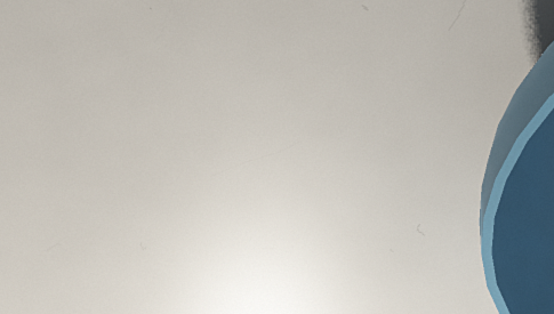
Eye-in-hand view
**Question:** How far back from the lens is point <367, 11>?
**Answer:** 26.2 cm

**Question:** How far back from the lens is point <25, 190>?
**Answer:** 30.9 cm

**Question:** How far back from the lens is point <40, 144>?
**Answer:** 29.6 cm

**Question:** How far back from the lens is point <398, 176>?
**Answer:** 30.3 cm

